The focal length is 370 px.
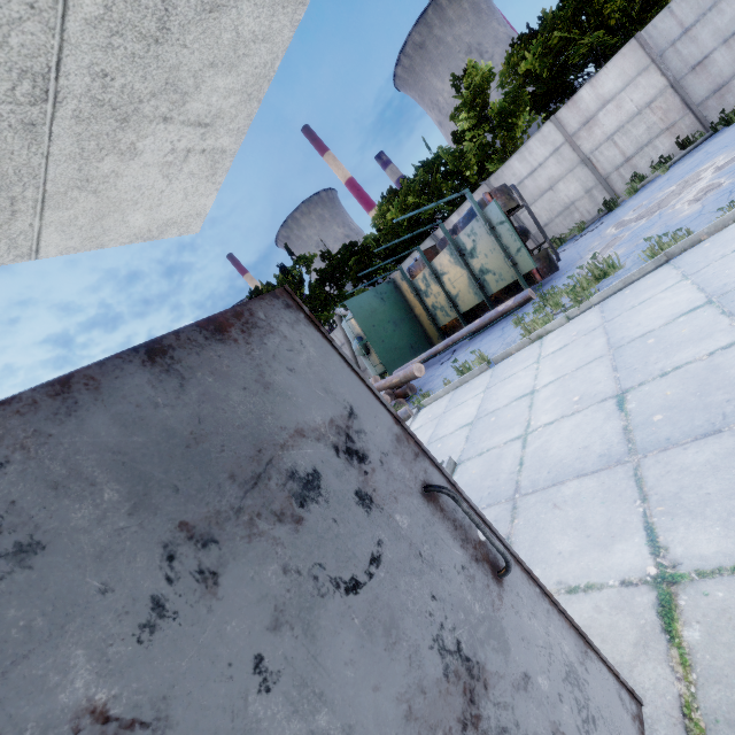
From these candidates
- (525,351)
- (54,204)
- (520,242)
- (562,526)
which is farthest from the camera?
(520,242)

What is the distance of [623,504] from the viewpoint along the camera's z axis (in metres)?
2.44

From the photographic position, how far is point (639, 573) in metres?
2.00

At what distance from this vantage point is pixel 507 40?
72.0 m

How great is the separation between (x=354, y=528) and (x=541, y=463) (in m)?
2.97

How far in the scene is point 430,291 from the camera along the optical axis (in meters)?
13.0

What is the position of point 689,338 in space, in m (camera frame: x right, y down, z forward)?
(3.01, -0.27, 3.43)

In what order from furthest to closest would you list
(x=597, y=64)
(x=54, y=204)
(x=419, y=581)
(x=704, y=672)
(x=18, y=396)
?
(x=597, y=64)
(x=704, y=672)
(x=54, y=204)
(x=419, y=581)
(x=18, y=396)

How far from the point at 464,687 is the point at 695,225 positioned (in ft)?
24.4

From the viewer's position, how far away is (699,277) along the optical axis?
425cm

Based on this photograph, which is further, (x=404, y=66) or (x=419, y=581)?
(x=404, y=66)

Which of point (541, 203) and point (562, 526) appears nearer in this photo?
point (562, 526)

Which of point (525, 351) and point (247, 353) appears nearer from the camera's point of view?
point (247, 353)

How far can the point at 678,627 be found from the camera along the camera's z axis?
1.68 m

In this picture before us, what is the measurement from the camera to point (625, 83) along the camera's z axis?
38.1ft

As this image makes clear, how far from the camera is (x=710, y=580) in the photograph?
1.74 metres

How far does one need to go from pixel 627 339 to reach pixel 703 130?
12.3 m

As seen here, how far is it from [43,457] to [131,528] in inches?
8.2

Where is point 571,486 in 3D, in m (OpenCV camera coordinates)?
(1.62, 0.94, 2.92)

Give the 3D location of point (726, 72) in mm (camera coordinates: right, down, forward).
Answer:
(10429, -8560, 10680)

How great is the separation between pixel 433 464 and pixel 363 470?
1.17ft

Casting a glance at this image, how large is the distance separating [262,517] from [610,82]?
54.1 feet

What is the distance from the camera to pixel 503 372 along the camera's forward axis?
21.0 feet
